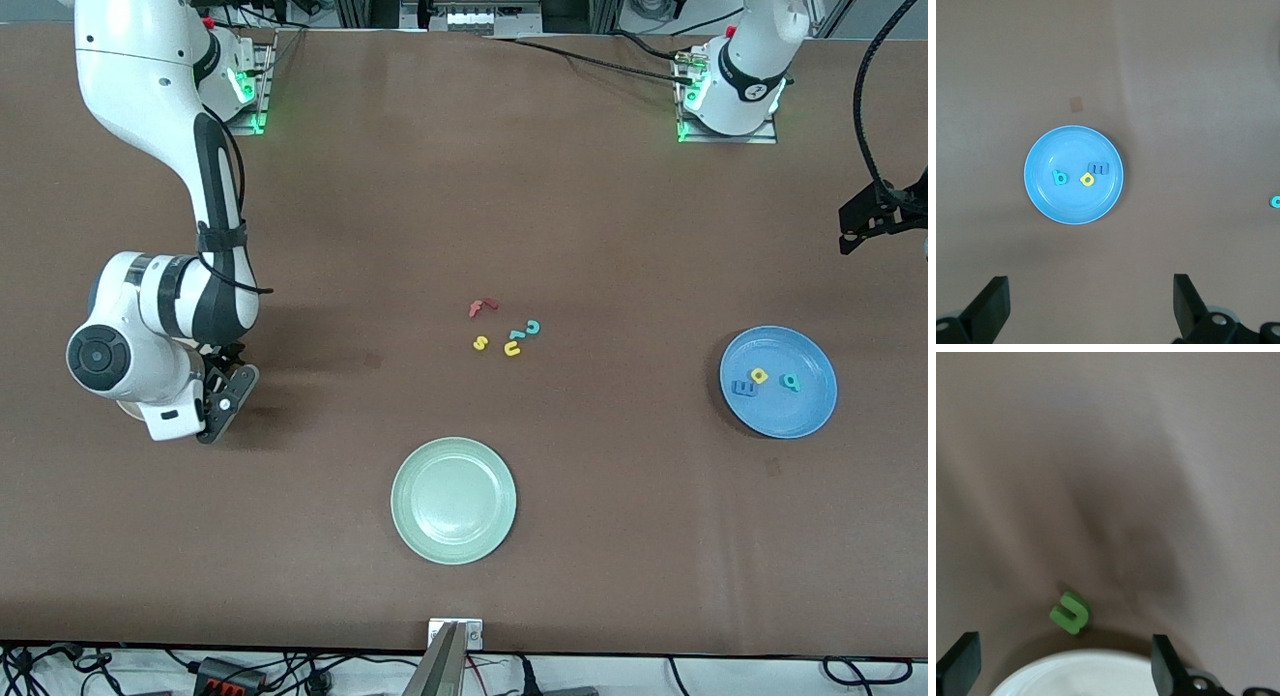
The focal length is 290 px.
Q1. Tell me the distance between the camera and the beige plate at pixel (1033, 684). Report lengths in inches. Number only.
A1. 8.6

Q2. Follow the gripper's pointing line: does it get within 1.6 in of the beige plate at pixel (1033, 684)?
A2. No

